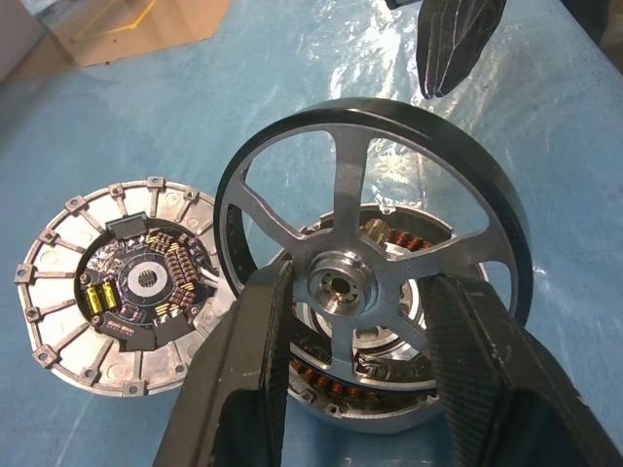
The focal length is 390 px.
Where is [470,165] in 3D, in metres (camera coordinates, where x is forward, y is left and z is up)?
(0.079, -0.032, 0.015)

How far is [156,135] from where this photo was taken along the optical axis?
1.186 feet

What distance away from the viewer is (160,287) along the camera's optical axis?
0.161 m

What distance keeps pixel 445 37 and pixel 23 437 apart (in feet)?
0.942

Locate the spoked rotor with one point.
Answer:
(390,112)

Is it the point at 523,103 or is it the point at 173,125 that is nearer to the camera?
the point at 523,103

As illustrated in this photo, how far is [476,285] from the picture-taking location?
0.260ft

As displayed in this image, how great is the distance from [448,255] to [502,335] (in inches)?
1.03

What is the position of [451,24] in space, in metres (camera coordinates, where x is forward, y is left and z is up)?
(0.152, -0.055, 0.087)

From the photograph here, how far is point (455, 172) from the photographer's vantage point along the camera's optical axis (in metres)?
0.081

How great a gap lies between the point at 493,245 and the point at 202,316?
0.386ft

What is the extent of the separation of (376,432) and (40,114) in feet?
1.779

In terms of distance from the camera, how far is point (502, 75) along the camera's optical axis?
0.941 ft

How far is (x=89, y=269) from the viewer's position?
15.9cm

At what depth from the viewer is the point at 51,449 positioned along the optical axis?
7.65 inches

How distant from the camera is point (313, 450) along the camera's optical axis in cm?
15.8

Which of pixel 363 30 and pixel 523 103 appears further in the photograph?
pixel 363 30

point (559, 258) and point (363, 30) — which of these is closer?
point (559, 258)
